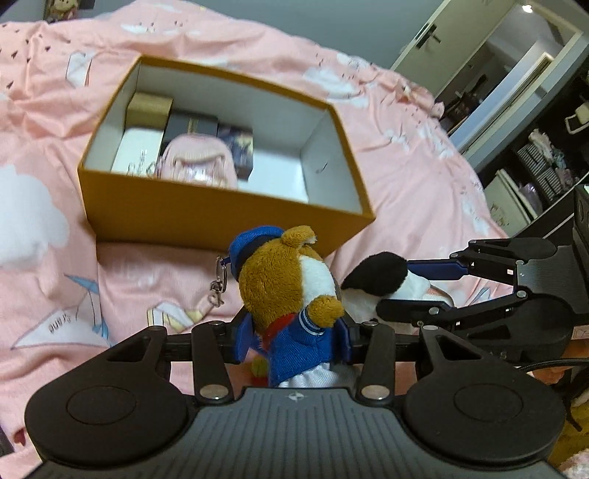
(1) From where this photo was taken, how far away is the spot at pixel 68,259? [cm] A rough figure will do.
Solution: 16 cm
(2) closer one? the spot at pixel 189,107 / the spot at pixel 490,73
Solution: the spot at pixel 189,107
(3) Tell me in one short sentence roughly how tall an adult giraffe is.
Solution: An adult giraffe is roughly 4.5 to 5.5 metres tall.
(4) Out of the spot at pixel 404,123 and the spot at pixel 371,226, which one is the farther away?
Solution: the spot at pixel 404,123
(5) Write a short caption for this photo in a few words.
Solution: Robot gripper lifting a plush keychain
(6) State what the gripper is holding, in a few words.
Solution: A brown plush toy dressed in blue
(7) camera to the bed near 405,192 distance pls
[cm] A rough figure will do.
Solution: 42 cm
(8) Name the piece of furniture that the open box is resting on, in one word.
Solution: Bed
